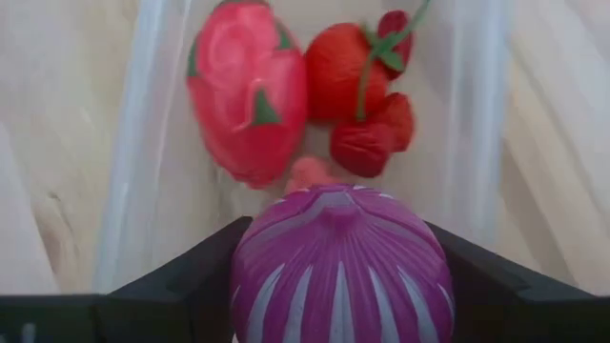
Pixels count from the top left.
Q1. Suppose the arm on whichever side of the frame is closer handles the container at column 176, row 198. Is that the left-side arm?
A1. yes

Q2. If this photo were placed immediately to the right of another photo, would the container at column 176, row 198 be closer to the join than to this photo's outer edge?
A2. yes

